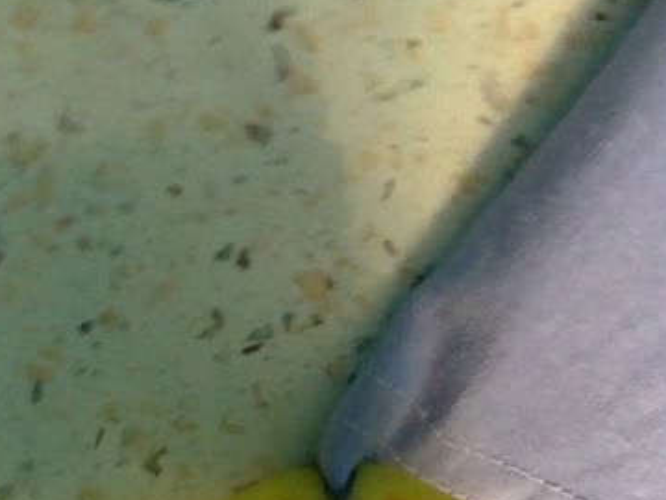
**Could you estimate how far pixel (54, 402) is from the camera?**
8.0 centimeters.

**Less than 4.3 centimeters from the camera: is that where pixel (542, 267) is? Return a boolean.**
False

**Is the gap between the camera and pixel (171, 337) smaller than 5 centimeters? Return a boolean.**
False

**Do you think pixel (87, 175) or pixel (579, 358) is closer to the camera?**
Pixel (87, 175).

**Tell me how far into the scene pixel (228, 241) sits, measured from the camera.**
7.8 centimeters.

